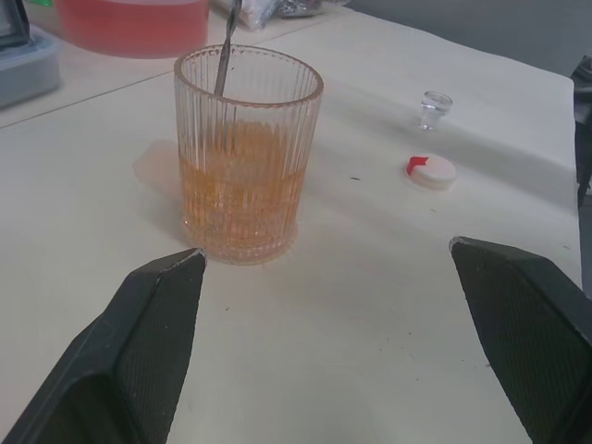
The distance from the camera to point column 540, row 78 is 56 centimeters.
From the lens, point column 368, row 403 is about 16 centimeters away.
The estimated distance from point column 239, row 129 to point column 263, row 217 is 5 centimeters.
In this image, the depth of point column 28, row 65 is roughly 27 centimeters.
